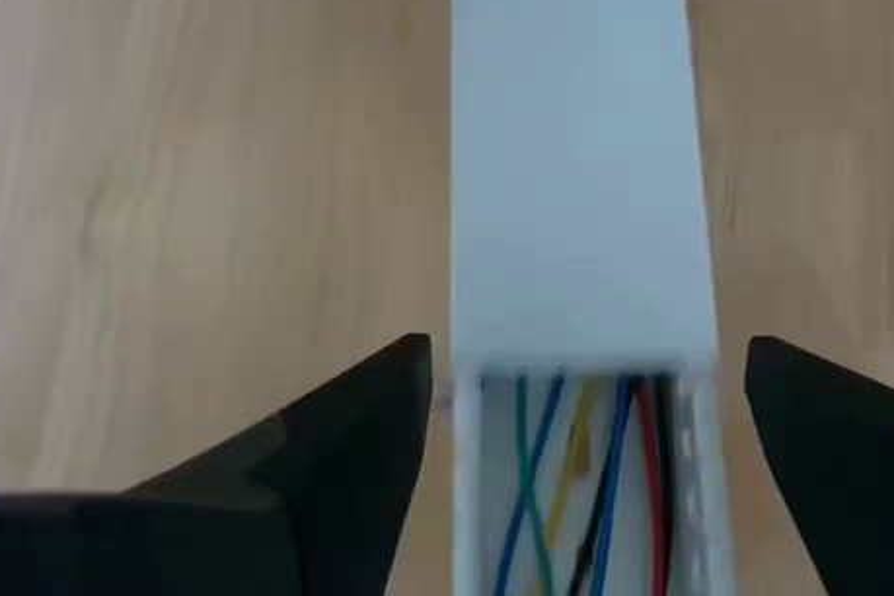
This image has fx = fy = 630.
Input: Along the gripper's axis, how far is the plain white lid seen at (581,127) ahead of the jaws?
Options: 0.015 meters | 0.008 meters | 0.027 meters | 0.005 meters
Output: 0.027 meters
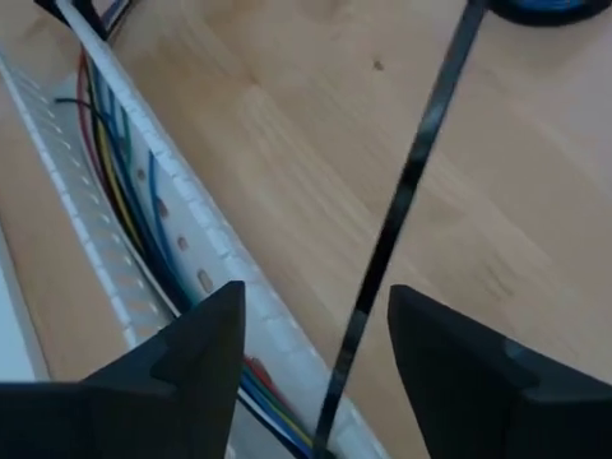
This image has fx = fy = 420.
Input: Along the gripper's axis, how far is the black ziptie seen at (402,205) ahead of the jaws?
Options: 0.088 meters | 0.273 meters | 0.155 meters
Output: 0.088 meters
